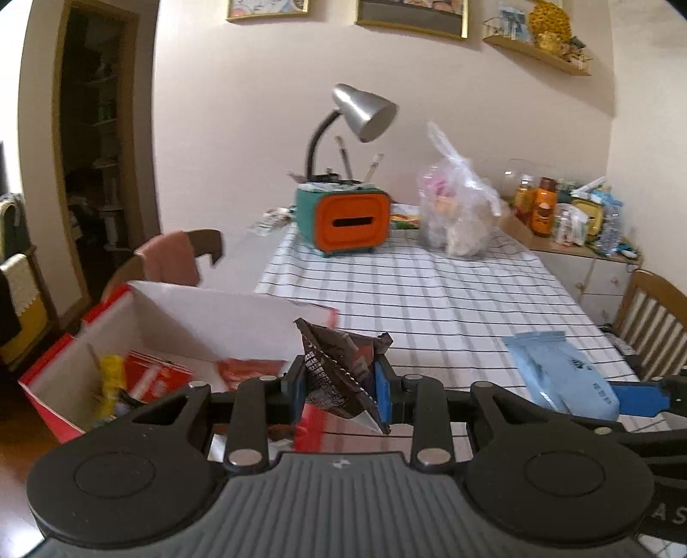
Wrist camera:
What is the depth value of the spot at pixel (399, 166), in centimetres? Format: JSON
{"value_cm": 102.9}
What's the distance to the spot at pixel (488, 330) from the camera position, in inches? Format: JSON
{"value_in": 19.1}
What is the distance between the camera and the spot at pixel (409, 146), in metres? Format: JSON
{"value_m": 0.994}
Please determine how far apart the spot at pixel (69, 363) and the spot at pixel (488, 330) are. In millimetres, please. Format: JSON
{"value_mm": 584}
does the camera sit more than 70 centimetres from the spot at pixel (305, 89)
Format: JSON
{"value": true}
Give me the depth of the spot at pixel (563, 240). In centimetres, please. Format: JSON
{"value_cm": 83.5}
